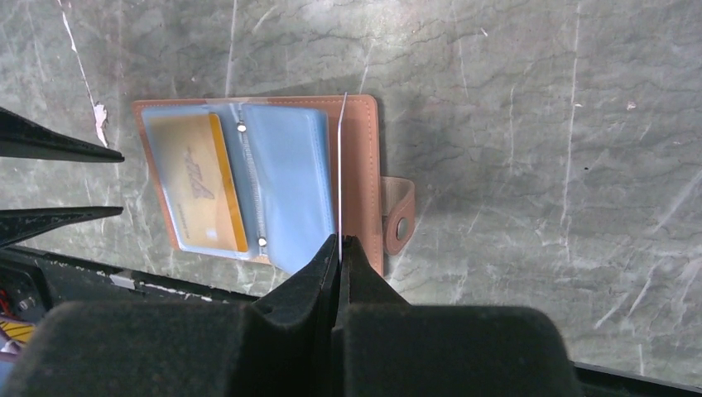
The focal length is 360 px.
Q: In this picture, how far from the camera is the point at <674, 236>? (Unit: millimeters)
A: 148 mm.
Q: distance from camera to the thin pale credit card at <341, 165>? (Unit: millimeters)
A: 181 mm.
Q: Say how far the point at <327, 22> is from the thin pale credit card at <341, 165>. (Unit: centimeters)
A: 6.7 cm.
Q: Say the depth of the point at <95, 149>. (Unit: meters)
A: 0.198 m.
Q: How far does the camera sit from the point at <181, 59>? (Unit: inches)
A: 8.0 in.
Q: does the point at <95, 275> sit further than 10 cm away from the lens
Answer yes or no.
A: Yes.
